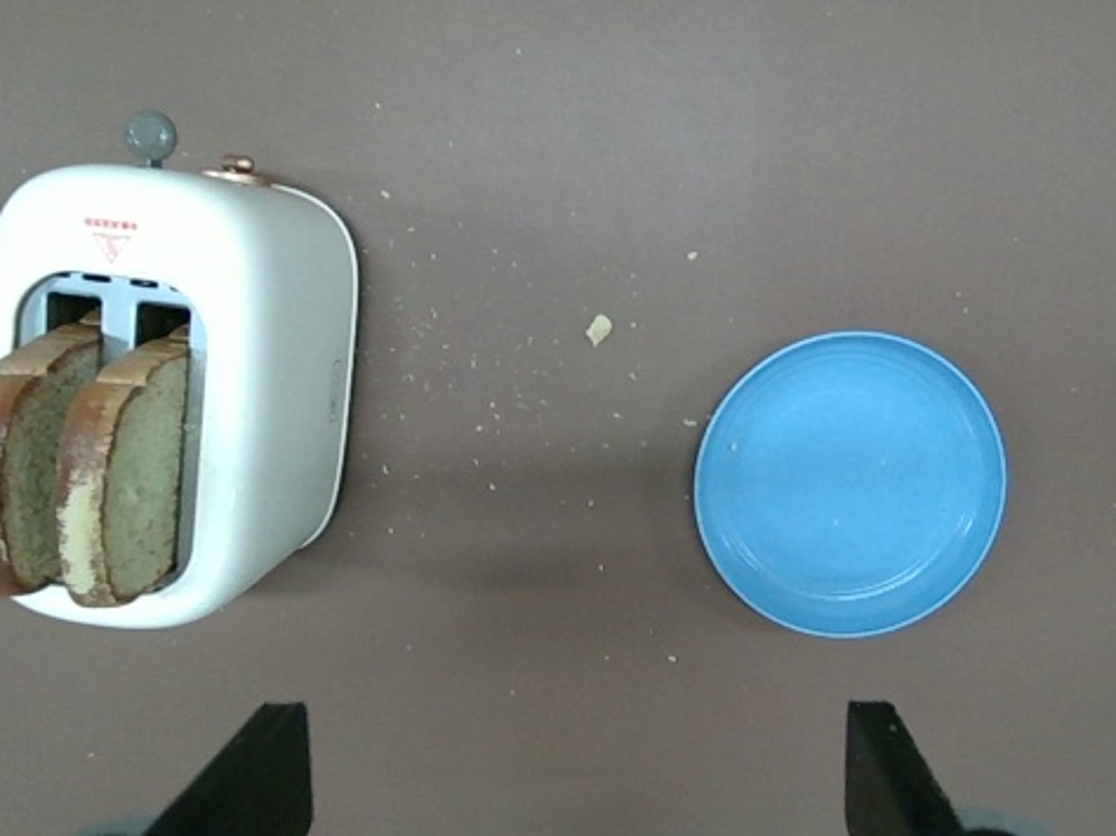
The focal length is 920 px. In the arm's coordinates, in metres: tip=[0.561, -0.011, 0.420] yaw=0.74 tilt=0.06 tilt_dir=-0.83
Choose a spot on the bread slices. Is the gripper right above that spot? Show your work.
Bread slices: at (67, 474)
Spot straight below the gripper: (623, 375)
Gap right in the picture ≈ -0.213 m
Gap up in the picture ≈ 0.000 m
Picture right, in the arm's axes = (cos(yaw), sin(yaw)) = (cos(0.74), sin(0.74)) = (0.738, 0.674)
Picture up, in the arm's axes = (-sin(yaw), cos(yaw)) = (-0.674, 0.738)
Move = gap right × picture right + gap up × picture up = -0.213 × (0.738, 0.674) + 0.000 × (-0.674, 0.738) = (-0.157, -0.144) m
Target = tip + move = (0.561, -0.011) + (-0.157, -0.144) = (0.404, -0.155) m
Length of the move = √((-0.157)² + (-0.144)²) = 0.213 m
Lined up (within 0.02 m)? 0.213 ≥ 0.02, so no
